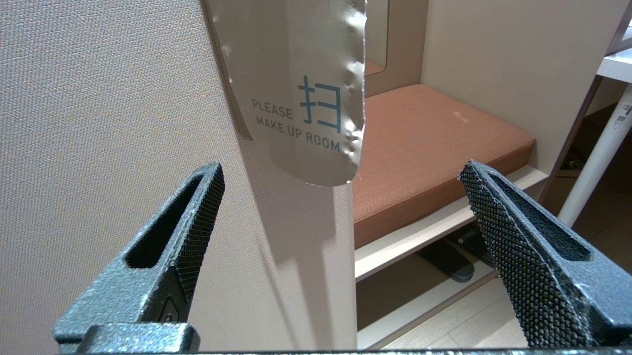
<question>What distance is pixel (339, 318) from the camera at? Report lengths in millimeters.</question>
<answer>495mm</answer>
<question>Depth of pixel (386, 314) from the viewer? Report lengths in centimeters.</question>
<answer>94.9cm</answer>
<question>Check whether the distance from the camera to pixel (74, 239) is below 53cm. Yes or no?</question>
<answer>yes</answer>
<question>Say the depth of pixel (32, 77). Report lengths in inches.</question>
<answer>6.8in</answer>
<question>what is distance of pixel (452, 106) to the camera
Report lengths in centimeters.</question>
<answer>93.9cm</answer>
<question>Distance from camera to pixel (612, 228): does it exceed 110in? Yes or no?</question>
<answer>no</answer>
